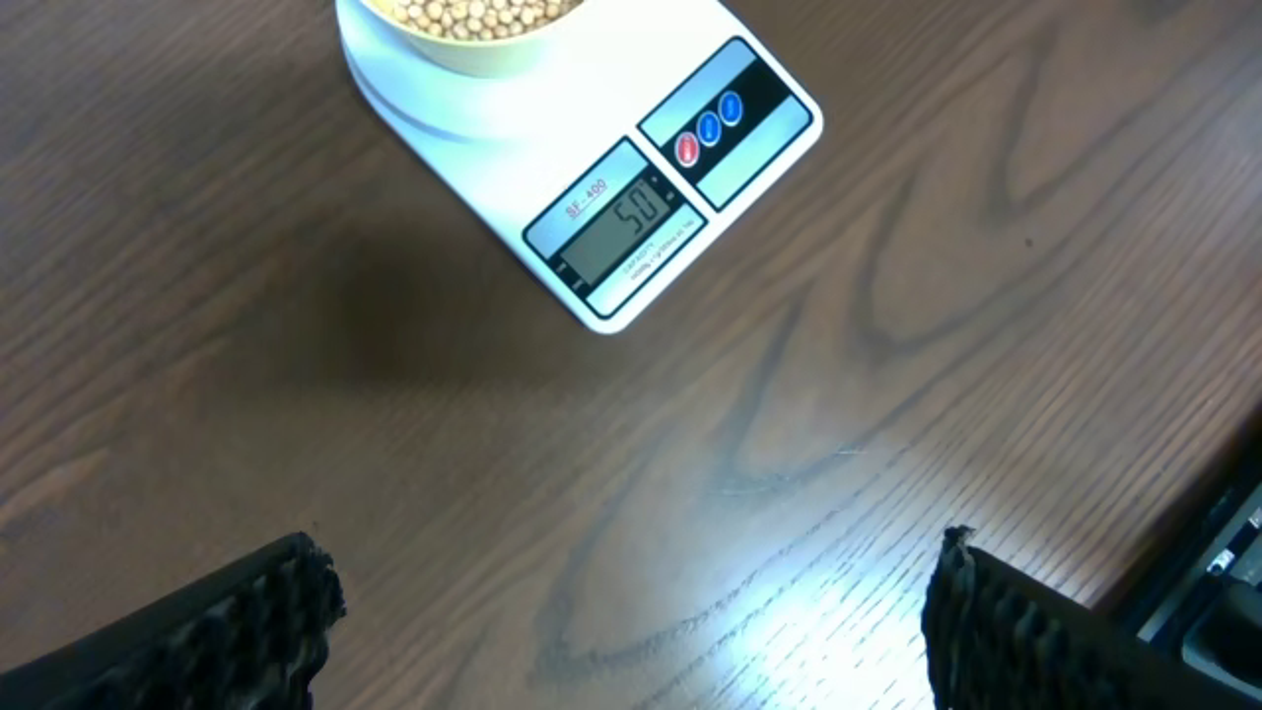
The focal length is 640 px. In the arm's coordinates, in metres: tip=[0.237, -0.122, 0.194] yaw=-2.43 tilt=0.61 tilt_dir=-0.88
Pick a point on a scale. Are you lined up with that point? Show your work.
Scale: at (612, 150)
Where the gripper would land if it went straight down: (626, 495)
Error right in the image ≈ -0.009 m
Error up in the image ≈ 0.155 m
Image right, in the arm's axes = (cos(yaw), sin(yaw)) = (cos(-2.43), sin(-2.43)) = (-0.757, -0.653)
Image up, in the arm's axes = (-sin(yaw), cos(yaw)) = (0.653, -0.757)
Move = error right × image right + error up × image up = -0.009 × (-0.757, -0.653) + 0.155 × (0.653, -0.757) = (0.108, -0.111) m
Goal = tip + move = (0.237, -0.122) + (0.108, -0.111) = (0.345, -0.233) m
Distance to move = √(0.108² + (-0.111)²) = 0.155 m
Lined up (within 0.02 m)? 0.155 ≥ 0.02, so no
